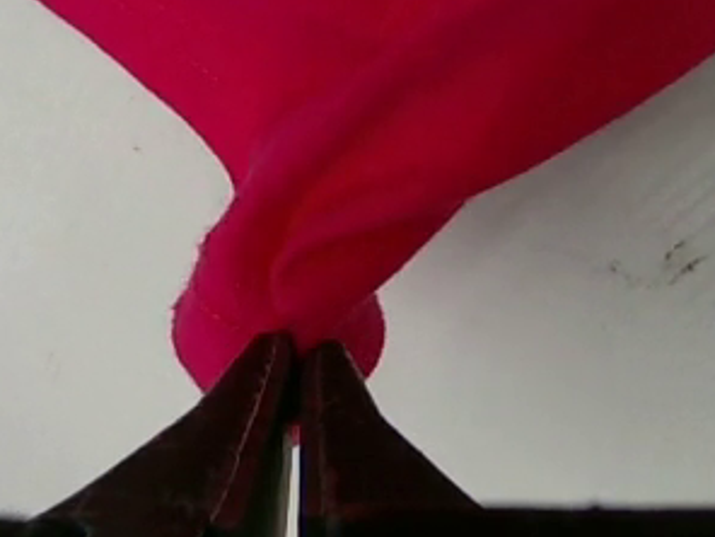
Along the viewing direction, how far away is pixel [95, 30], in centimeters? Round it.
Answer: Approximately 20 cm.
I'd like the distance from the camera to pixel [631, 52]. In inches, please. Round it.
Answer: Approximately 6 in.
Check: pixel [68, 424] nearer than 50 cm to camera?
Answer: Yes.
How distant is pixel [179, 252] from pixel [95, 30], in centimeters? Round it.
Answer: Approximately 6 cm.
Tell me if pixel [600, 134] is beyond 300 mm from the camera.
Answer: No.
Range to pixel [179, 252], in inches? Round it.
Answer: Approximately 9 in.
